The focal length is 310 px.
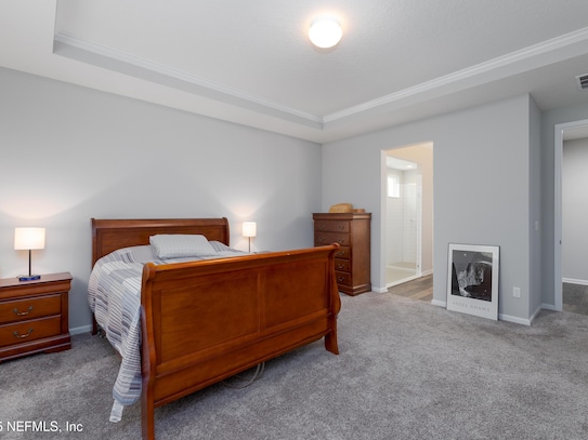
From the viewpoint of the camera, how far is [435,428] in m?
1.67

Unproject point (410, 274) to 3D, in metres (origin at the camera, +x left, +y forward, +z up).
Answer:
(-2.36, 6.05, -1.09)

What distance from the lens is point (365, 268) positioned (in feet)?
15.3

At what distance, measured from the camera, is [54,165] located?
309cm

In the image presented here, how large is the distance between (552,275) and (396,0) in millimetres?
3645

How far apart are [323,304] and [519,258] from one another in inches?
89.9

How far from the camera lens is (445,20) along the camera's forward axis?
87.4 inches

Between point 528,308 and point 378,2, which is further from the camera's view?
point 528,308

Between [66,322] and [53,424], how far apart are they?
1.20m

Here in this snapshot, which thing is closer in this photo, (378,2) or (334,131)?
(378,2)

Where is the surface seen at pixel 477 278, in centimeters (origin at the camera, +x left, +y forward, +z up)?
(-214, 348, -68)

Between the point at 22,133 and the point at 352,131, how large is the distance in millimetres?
3819

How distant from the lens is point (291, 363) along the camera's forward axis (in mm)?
2456

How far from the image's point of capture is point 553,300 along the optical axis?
141 inches

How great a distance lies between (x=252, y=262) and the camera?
2052 mm

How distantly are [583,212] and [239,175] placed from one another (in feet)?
17.8

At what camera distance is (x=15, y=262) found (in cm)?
292

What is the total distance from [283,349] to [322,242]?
9.26ft

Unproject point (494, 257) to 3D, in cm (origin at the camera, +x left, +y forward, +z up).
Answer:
(-227, 335, -43)

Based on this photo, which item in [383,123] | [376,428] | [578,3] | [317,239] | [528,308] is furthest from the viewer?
[317,239]

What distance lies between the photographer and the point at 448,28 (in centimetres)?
232

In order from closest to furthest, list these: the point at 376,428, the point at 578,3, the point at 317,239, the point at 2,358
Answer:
the point at 376,428 < the point at 578,3 < the point at 2,358 < the point at 317,239

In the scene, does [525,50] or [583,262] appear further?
[583,262]
